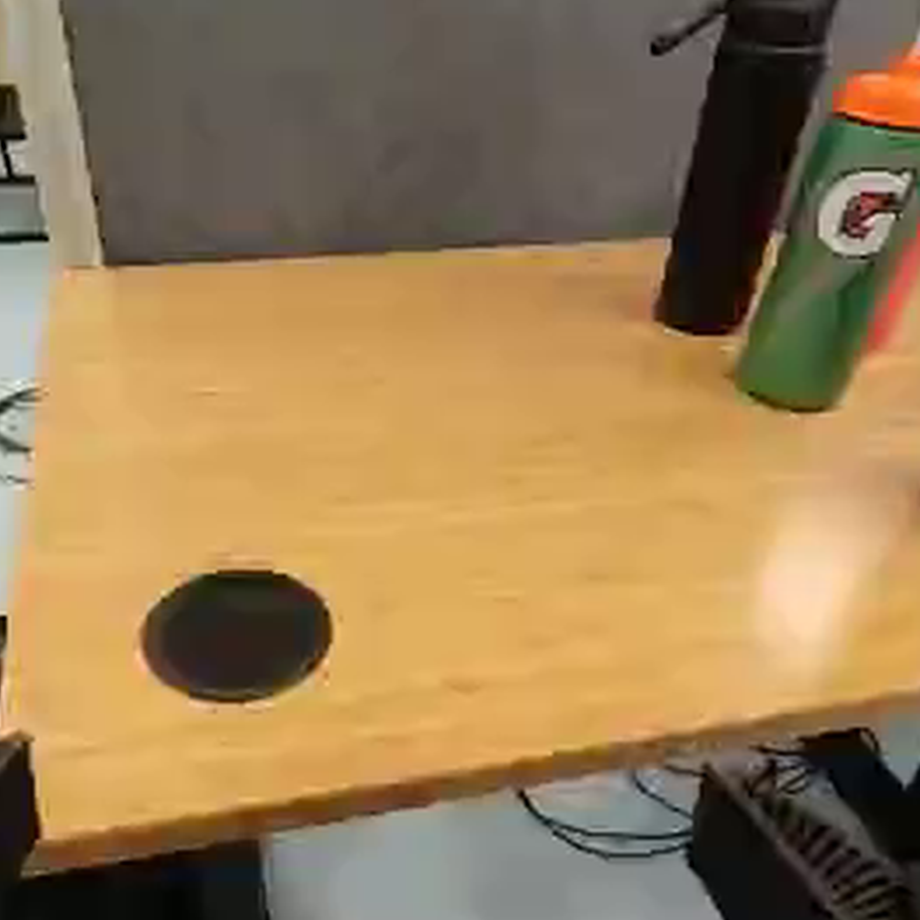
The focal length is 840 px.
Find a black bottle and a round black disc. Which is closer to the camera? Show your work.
Black bottle: at (746, 166), depth: about 61.8 cm
Round black disc: at (232, 631), depth: about 41.4 cm
Depths: 41.4 < 61.8
Answer: round black disc
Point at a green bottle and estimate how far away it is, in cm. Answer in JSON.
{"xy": [827, 271], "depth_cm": 54.6}
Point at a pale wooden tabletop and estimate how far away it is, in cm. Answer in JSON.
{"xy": [435, 480], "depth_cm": 52.7}
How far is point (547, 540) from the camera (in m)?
0.483
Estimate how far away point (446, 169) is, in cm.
81.9
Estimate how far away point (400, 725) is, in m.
0.377
